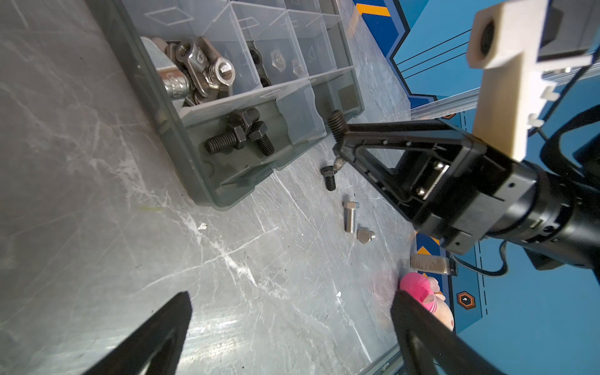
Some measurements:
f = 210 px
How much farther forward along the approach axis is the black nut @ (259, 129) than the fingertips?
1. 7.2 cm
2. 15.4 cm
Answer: 2.
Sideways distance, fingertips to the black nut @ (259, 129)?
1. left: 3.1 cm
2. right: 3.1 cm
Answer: 1.
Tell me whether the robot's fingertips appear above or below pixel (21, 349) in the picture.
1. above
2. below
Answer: 1.
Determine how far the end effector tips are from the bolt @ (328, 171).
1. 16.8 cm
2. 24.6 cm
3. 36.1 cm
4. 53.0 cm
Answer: 2.
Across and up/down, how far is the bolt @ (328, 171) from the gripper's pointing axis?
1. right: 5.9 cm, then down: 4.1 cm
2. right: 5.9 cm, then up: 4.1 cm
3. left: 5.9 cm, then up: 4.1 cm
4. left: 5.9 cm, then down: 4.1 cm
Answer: 1.
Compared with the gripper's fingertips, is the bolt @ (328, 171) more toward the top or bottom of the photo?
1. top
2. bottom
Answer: 1.
